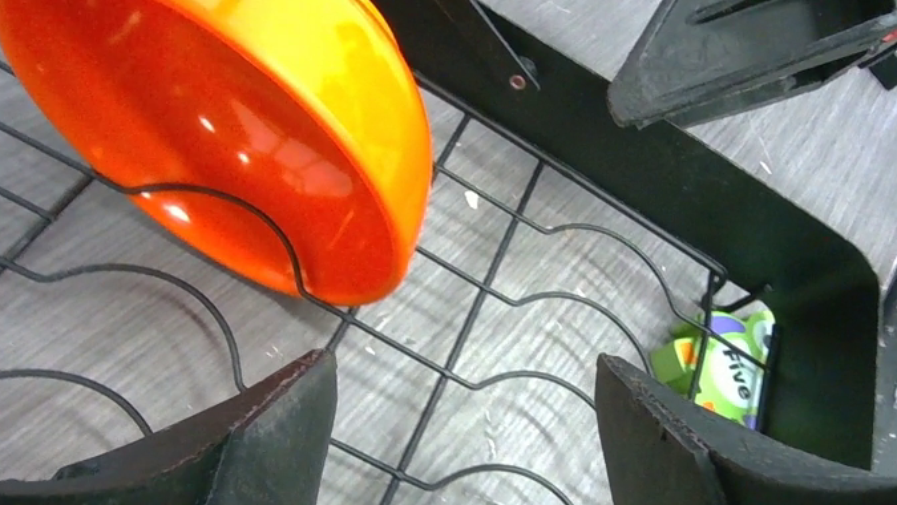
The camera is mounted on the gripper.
[request] To protect a centred gripper from the dish rack at pixel <602, 233>, on which side should a bumper pad go, left or right?
Options: left | right
[reply] right
[request] If you cut the picture in two and binned the half with the part of the glossy orange bowl at pixel <219, 80>, which half, left or right, did you bin?
Options: right | left
[reply] left
